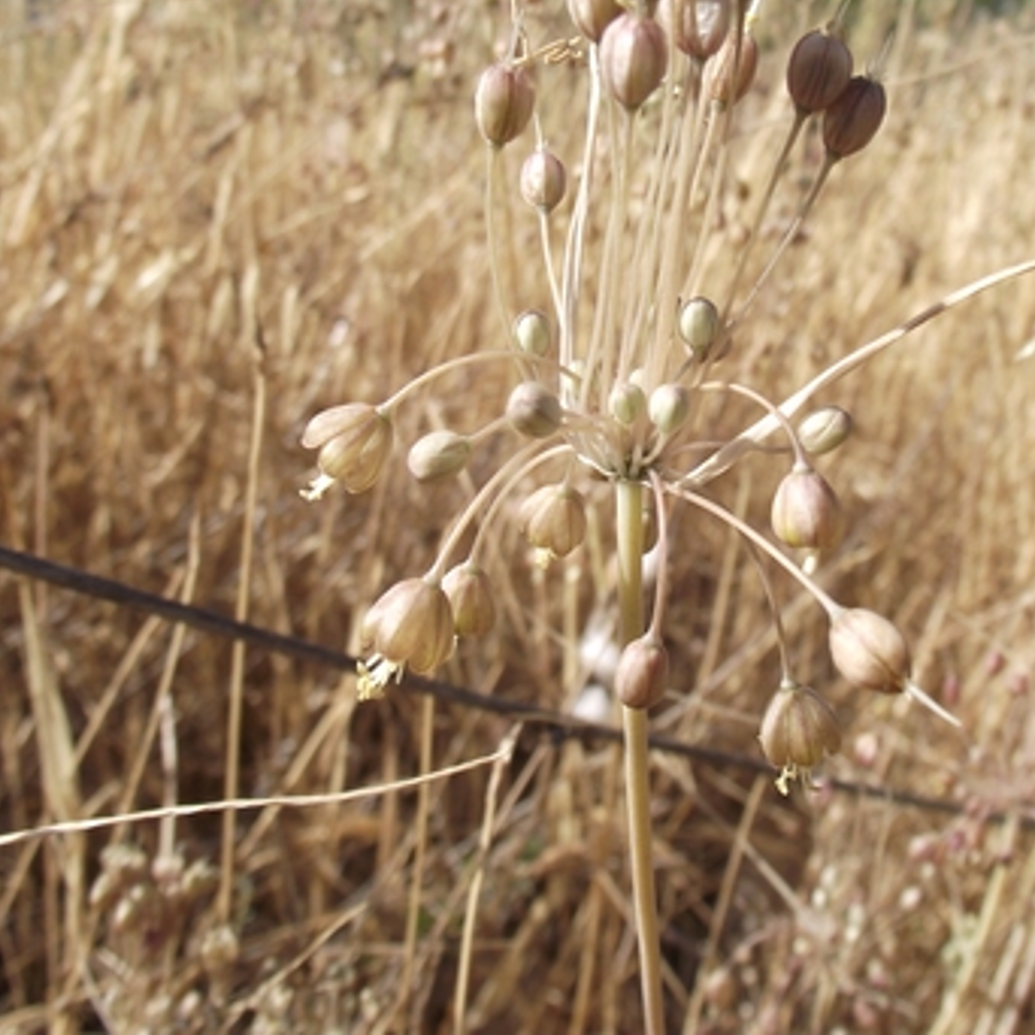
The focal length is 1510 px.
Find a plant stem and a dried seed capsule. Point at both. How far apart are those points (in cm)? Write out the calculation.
Plant stem: at (640, 752), depth: about 8.9 cm
Dried seed capsule: at (797, 733), depth: about 8.6 cm
Difference across the image: about 0.9 cm
Depth difference = 8.9 - 8.6 = 0.3 cm
Total distance = sqrt(difference across the image^2 + depth difference^2) = sqrt(0.9^2 + 0.3^2) = 0.9 cm
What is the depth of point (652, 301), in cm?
9.4
